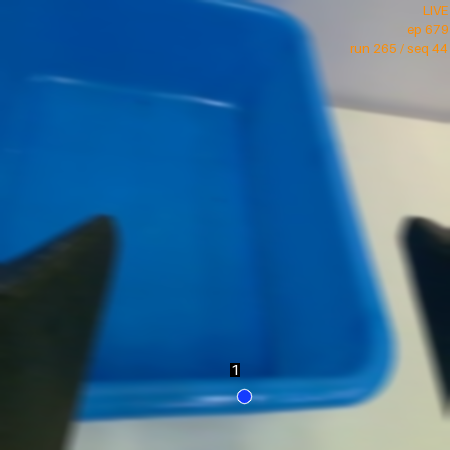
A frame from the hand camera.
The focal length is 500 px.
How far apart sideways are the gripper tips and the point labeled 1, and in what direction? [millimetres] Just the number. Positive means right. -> -12
